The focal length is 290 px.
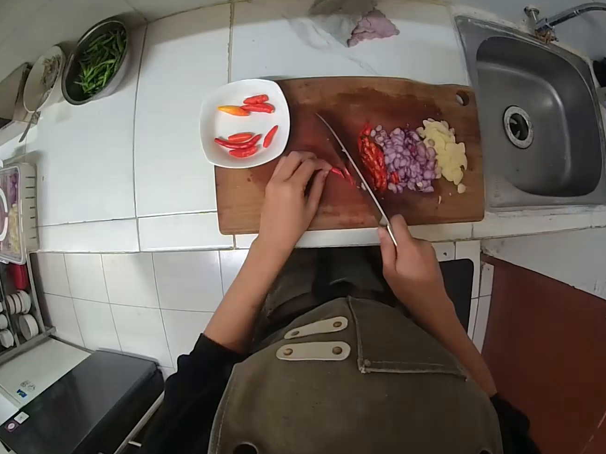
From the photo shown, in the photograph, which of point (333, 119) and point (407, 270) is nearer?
point (407, 270)

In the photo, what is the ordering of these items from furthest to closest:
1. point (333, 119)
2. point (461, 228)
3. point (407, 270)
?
point (461, 228), point (333, 119), point (407, 270)

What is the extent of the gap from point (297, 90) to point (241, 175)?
148 millimetres

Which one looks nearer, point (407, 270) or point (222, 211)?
point (407, 270)

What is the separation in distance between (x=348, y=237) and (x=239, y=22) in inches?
16.73

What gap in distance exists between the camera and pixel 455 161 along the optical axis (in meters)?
0.370

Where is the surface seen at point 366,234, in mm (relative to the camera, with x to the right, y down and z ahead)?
(105, 13, 464)

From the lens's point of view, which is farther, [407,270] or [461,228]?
[461,228]

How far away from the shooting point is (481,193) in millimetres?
390

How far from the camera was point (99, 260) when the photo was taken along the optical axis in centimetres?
135.0

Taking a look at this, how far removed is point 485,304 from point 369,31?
60.79 inches

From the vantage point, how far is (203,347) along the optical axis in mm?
363

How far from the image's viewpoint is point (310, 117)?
1.255ft

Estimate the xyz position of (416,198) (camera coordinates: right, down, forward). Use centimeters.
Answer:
(16.7, -4.3, 39.5)

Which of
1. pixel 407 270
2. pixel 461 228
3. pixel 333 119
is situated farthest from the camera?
pixel 461 228

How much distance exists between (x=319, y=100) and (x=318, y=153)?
80 mm

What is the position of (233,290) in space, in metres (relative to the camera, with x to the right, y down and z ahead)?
(-0.093, 0.085, 0.367)

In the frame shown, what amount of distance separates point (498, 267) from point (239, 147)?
4.784 feet

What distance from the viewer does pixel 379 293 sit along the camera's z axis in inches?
16.09

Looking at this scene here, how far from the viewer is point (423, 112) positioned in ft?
1.235

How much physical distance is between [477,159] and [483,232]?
0.418ft

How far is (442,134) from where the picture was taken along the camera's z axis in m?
0.358

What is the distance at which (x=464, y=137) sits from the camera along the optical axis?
377 millimetres
